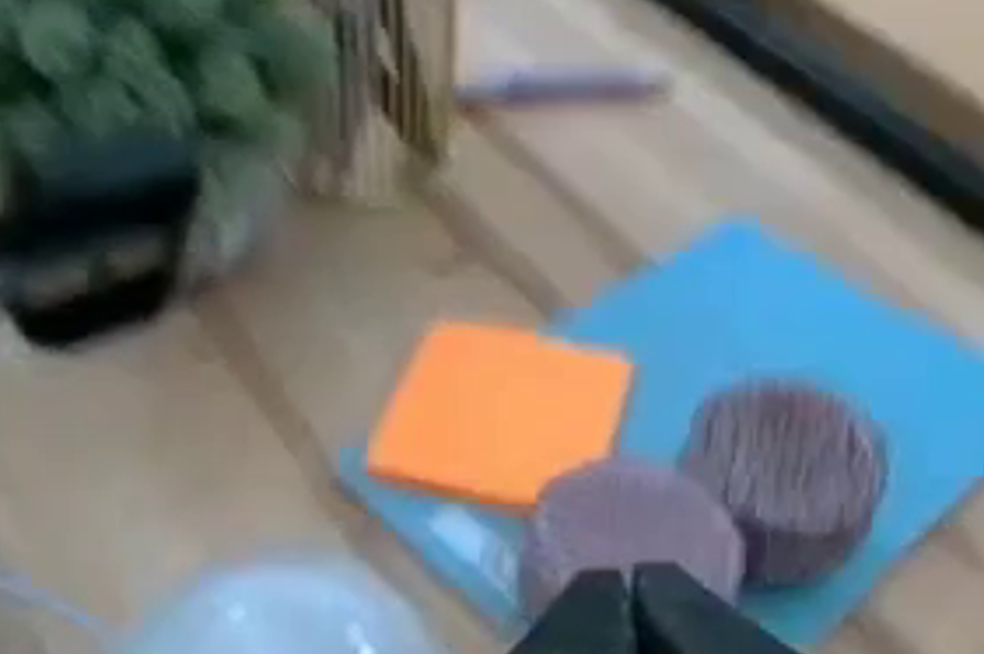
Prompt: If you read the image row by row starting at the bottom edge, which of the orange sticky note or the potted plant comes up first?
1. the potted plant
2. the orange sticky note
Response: 2

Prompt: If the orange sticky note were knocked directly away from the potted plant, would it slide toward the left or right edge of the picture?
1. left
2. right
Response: 2

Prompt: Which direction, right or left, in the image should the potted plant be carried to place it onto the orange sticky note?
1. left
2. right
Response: 2

